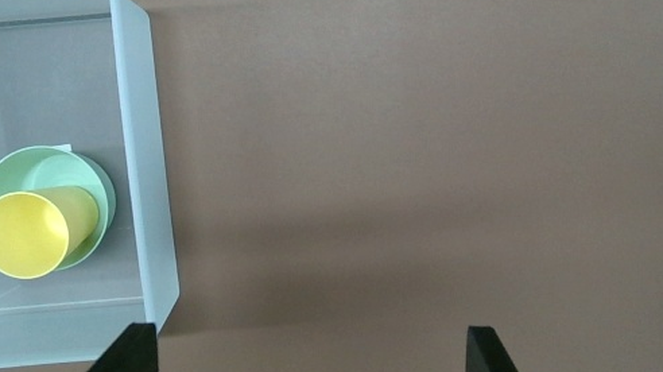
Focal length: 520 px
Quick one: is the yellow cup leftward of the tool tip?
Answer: yes
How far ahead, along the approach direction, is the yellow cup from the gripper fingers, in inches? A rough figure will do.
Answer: 11 in
